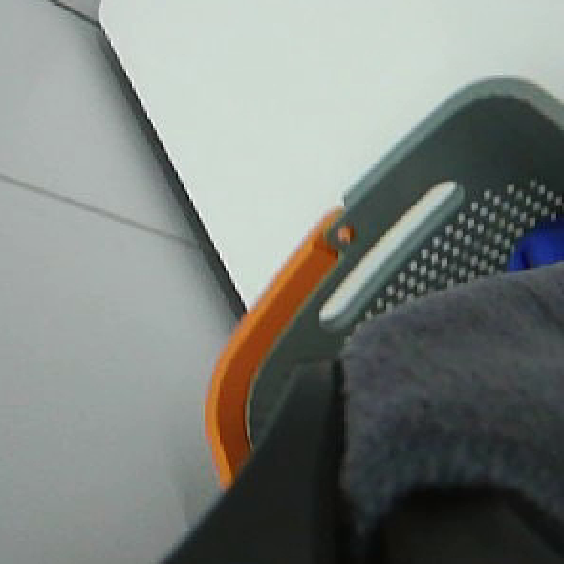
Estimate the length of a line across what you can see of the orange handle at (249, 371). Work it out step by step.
Physical size ≈ 13.9 cm
Edge pixels: (212, 453), (316, 225)
Size in pixels = sqrt((316 - 212)^2 + (453 - 225)^2) = 251 px
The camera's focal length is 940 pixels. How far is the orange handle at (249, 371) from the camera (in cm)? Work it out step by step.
Distance = focal length * physical size / size in pixels = 940 * 13.9 / 251 = 52.1 cm
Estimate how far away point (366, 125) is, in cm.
77.3
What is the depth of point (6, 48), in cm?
92.4
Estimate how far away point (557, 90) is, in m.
0.67
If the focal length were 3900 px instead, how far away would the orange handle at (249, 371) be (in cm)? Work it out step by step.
Distance = focal length * physical size / size in pixels = 3900 * 13.9 / 251 = 216.0 cm
